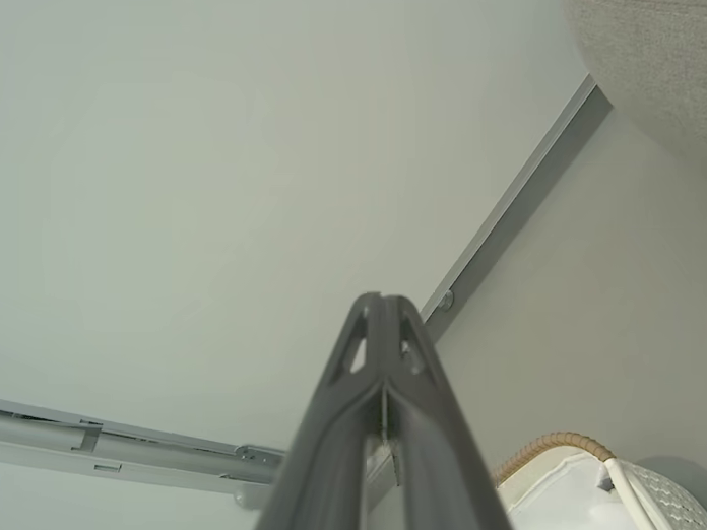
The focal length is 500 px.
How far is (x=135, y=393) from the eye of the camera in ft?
2.664

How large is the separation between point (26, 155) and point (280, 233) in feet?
1.027

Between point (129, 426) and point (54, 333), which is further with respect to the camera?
point (129, 426)

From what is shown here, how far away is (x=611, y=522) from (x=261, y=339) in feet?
1.742

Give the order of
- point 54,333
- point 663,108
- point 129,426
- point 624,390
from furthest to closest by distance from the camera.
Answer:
point 129,426
point 54,333
point 624,390
point 663,108

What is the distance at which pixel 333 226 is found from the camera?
702 millimetres

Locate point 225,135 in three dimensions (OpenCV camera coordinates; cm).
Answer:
(-15.6, -15.9, 61.2)

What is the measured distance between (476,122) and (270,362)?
0.490 meters

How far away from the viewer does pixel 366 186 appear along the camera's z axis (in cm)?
67.6

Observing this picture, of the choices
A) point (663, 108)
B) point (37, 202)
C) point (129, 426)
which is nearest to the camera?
point (663, 108)

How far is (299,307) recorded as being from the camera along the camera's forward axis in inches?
30.25

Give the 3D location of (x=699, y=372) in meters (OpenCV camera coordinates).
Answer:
(0.337, 0.104, 0.468)

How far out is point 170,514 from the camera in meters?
0.725

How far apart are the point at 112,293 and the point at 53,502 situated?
11.32 inches

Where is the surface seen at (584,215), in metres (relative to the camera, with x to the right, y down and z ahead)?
(0.315, -0.067, 0.666)

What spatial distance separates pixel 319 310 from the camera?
30.63 inches

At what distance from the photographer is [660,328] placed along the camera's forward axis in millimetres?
518

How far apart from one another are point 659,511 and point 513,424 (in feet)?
1.095

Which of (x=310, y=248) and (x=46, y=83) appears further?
(x=310, y=248)

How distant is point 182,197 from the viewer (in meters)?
0.645

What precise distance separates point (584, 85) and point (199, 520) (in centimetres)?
82.4

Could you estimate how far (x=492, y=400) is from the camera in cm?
71.1
